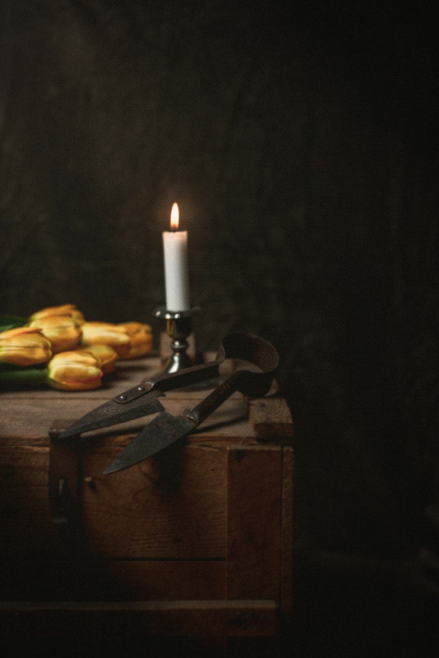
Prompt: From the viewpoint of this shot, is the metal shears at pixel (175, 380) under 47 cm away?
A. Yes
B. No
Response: B

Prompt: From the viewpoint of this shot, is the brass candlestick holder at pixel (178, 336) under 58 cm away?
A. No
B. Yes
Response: A

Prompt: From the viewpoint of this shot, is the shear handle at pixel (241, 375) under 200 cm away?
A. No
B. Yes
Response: B

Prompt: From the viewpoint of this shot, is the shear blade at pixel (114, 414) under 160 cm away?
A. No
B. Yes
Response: B

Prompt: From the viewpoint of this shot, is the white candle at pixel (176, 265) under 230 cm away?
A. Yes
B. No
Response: A

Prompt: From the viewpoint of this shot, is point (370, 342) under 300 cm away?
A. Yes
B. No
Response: A

